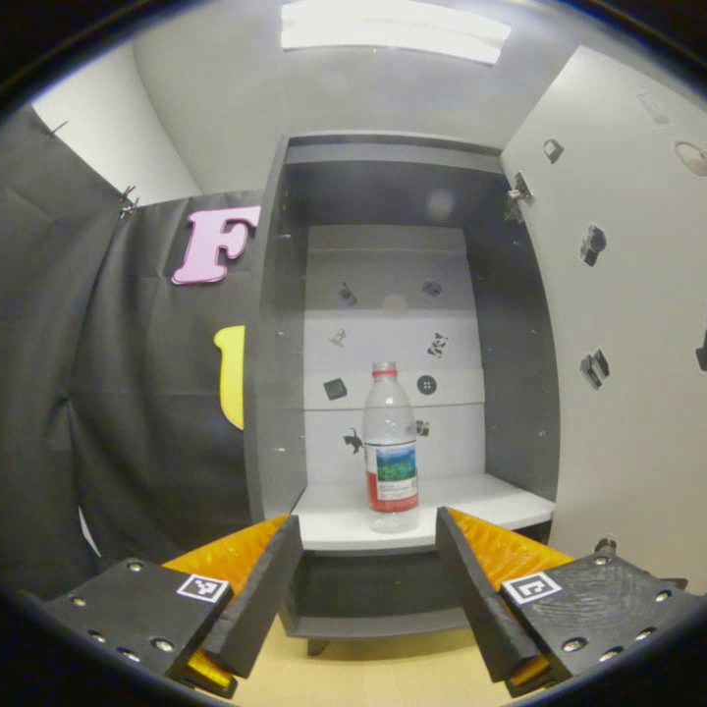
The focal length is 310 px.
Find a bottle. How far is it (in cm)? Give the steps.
Position in the image: (389, 423)
Edges: (363, 448), (414, 446)
Size in pixels = √((414 − 363)² + (448 − 446)²) = 51 px
Real size ≈ 6.0 cm
Depth = focal length × real size / size in pixels = 310 × 6.0 / 51 = 36.5 cm
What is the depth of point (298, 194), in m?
0.52
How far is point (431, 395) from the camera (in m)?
0.61
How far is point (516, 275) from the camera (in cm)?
46.5
